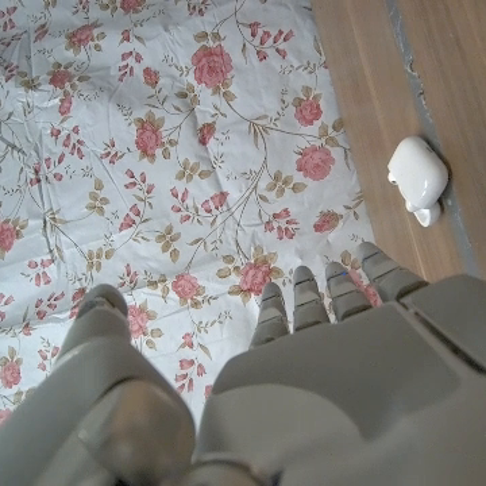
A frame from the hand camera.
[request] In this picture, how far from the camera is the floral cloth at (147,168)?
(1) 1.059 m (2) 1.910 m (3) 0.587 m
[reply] 3
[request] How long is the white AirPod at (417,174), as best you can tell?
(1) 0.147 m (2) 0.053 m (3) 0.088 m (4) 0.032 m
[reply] 2
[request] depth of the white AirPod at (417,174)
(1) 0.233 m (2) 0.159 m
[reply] 1
